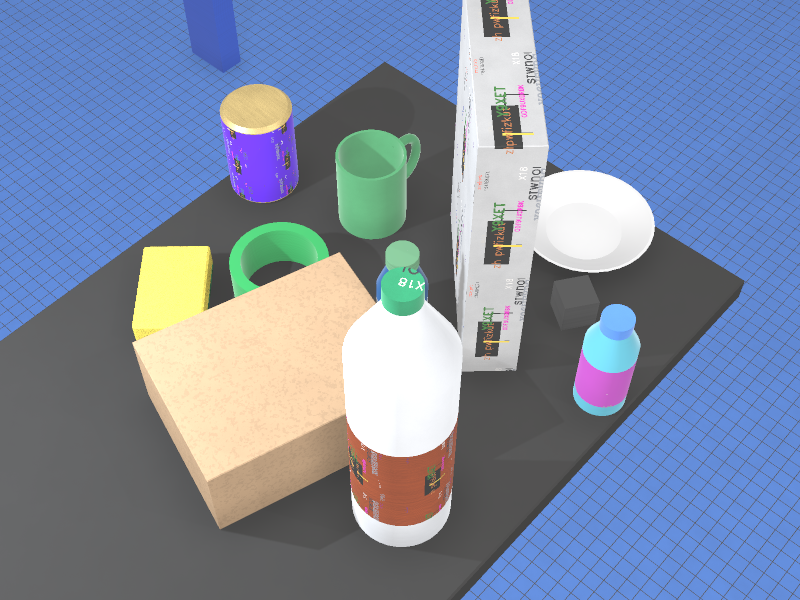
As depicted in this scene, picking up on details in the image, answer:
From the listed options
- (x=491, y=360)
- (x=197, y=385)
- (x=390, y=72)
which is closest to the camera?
(x=197, y=385)

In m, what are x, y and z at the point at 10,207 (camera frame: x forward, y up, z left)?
(2.493, 0.201, 0.846)

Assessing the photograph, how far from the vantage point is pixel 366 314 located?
82.0 centimetres

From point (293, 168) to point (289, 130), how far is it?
5.6 cm

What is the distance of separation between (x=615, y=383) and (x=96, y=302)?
0.520 metres

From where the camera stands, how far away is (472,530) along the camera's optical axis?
3.295ft

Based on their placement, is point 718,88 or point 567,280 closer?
point 567,280

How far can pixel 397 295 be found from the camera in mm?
769

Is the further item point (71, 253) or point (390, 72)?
point (71, 253)

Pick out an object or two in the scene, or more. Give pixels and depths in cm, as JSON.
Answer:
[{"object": "sponge", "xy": [171, 287], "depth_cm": 112.9}]

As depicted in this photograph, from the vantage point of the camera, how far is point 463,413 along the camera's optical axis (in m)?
1.078

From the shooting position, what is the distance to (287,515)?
101.3 centimetres

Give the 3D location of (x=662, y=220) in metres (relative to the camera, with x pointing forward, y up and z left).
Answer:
(2.475, 0.171, -0.566)

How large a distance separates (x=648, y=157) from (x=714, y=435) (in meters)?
0.726

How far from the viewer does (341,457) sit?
3.364 feet

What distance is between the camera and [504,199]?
2.996 feet

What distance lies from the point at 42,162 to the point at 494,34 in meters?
1.856

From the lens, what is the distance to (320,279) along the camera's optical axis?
1064 millimetres
